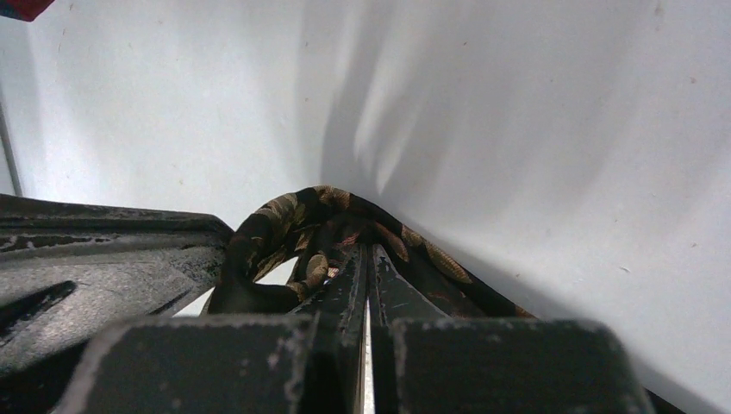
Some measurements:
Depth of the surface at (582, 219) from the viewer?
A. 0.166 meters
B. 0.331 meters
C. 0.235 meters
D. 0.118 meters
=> D
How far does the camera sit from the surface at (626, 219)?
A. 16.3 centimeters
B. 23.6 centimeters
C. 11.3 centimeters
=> C
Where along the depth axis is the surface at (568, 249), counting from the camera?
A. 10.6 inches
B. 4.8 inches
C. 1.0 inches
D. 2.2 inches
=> B
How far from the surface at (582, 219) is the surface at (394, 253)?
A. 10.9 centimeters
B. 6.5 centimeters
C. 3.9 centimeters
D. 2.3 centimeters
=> B
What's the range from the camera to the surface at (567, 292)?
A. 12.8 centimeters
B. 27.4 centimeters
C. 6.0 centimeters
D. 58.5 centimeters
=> A
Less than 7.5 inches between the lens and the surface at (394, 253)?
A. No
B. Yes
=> B
